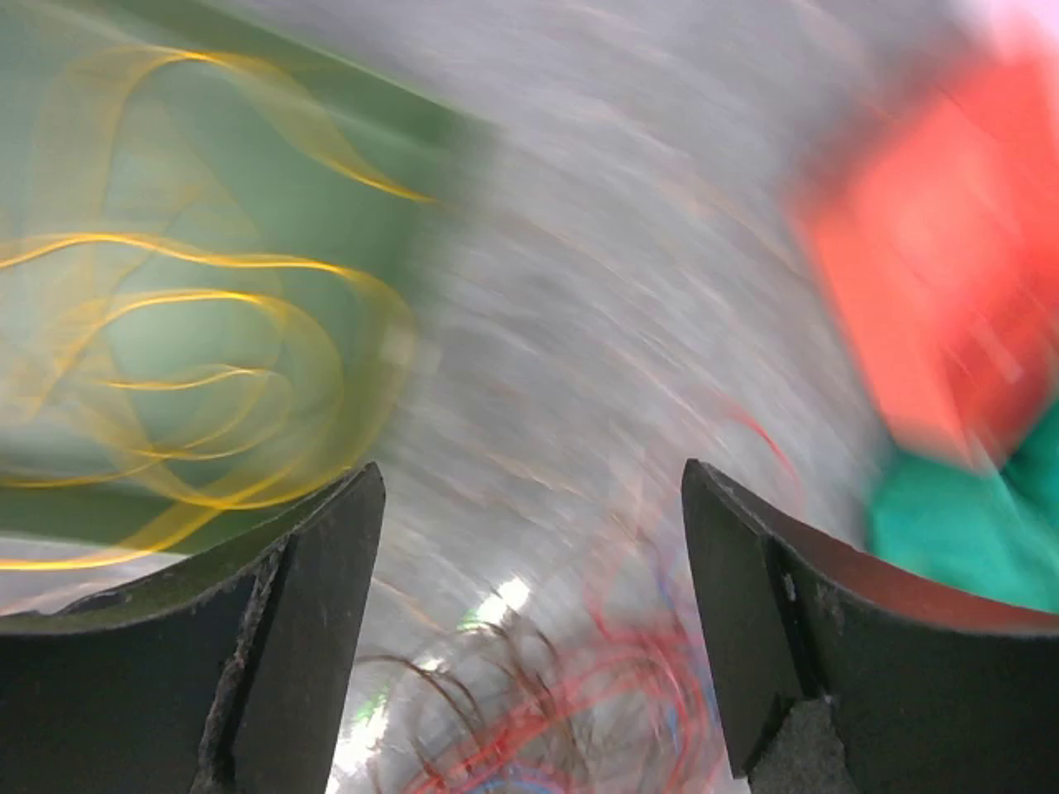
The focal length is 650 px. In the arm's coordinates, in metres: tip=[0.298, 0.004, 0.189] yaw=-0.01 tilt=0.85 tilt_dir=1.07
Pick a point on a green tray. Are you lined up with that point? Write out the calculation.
Green tray: at (219, 194)
Going straight down, the gripper lands at: (358, 388)
Gap right in the image ≈ -0.054 m
Gap up in the image ≈ 0.084 m
Image right, in the arm's axes = (cos(yaw), sin(yaw)) = (cos(-0.01), sin(-0.01)) = (1.000, -0.010)
Image up, in the arm's axes = (-sin(yaw), cos(yaw)) = (0.010, 1.000)
Move = gap right × image right + gap up × image up = -0.054 × (1.000, -0.010) + 0.084 × (0.010, 1.000) = (-0.053, 0.085) m
New position = tip + move = (0.298, 0.004) + (-0.053, 0.085) = (0.245, 0.089) m
Distance to move = √((-0.053)² + 0.085²) = 0.100 m
Lined up (within 0.02 m)? 0.100 ≥ 0.02, so no
